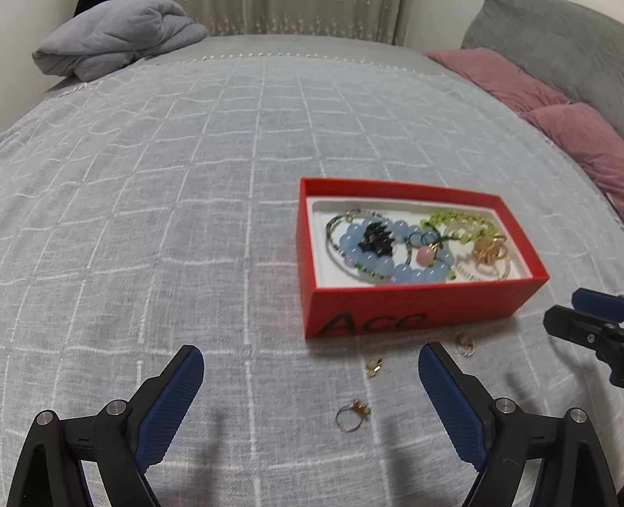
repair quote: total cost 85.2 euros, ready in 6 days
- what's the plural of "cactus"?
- cacti or cactuses
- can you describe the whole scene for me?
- an open red box labelled "Acc" sits on a bed with a grey cover, holding beaded bracelets and other small accessories. a few small gold-coloured pieces, including a ring, lie on the cover in front of it, with black and blue gripper fingers at the bottom. further back there's a folded grey bundle on the left, pink and grey cushiony things on the right, and a curtain behind.
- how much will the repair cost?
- 85.2 euros
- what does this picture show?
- a red box of bracelets and other jewelry on a grey bedspread, with a few small gold-coloured pieces lying loose in front of a gripper.
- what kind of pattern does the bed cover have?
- a grid of pale lines
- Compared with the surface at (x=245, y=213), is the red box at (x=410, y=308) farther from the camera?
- No
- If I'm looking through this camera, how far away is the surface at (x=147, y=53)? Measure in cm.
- About 65.8 cm
